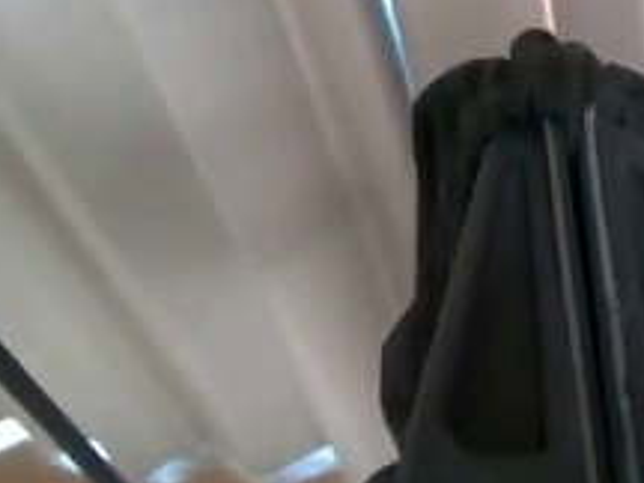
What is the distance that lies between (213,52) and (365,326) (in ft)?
1.385

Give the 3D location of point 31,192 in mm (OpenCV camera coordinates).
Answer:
(-301, -54, 1102)

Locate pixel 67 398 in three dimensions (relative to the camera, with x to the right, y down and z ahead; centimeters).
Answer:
(-34.0, 21.4, 143.2)

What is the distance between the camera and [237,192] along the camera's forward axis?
3.060 ft

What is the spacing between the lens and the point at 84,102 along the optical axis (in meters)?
0.916

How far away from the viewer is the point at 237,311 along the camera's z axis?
116.1cm

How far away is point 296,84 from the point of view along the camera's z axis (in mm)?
874

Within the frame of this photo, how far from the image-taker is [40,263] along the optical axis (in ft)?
3.925

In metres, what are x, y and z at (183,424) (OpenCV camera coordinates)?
(-0.190, 0.263, 1.475)

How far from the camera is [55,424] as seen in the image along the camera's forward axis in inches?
37.59

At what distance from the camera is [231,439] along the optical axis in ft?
4.555

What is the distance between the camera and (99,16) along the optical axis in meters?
0.836

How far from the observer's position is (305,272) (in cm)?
103.3

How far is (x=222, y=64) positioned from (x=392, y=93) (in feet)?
0.486
